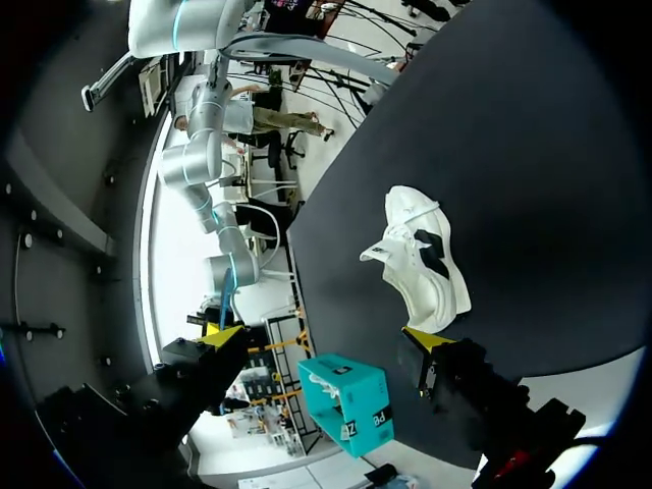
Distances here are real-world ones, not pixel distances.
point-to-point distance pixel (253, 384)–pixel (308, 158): 3.22 meters
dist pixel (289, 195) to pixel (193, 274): 2.09 meters
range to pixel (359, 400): 0.48 meters
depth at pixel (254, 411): 2.59 meters
